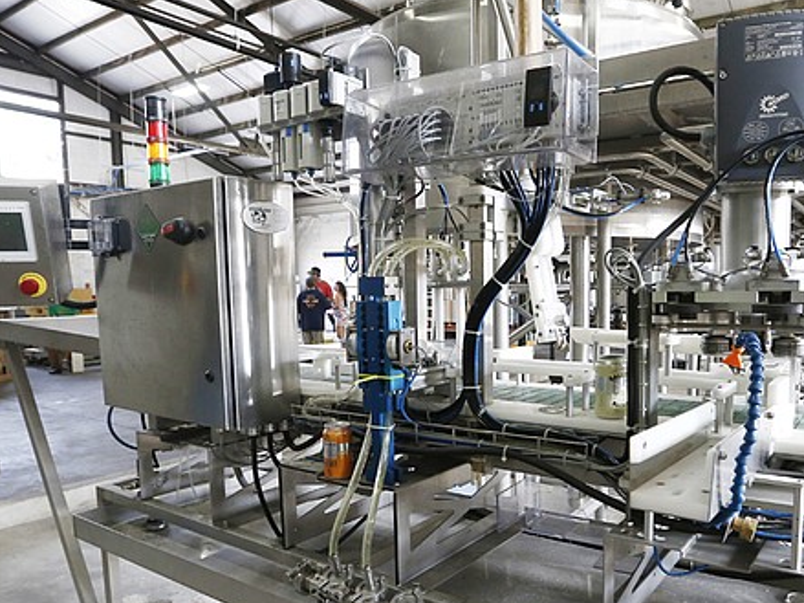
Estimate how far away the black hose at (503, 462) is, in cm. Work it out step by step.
Endpoints: (416, 448), (626, 505)
Real span ≈ 34.3 cm
Span in pixels = √((626 - 416)² + (505 - 448)²) = 218 px
Focal length ≈ 660 px
Distance = focal length × real span / span in pixels = 660 × 34.3 / 218 = 103.8 cm
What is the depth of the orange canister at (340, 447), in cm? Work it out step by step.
Endpoints: (336, 420), (338, 482)
Real span ≈ 11.1 cm
Span in pixels = √((338 - 336)² + (482 - 420)²) = 62 px
Distance = focal length × real span / span in pixels = 660 × 11.1 / 62 = 118.2 cm
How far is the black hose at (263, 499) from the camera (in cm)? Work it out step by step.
Endpoints: (252, 438), (281, 545)
Real span ≈ 22.5 cm
Span in pixels = √((281 - 252)² + (545 - 438)²) = 111 px
Distance = focal length × real span / span in pixels = 660 × 22.5 / 111 = 133.8 cm
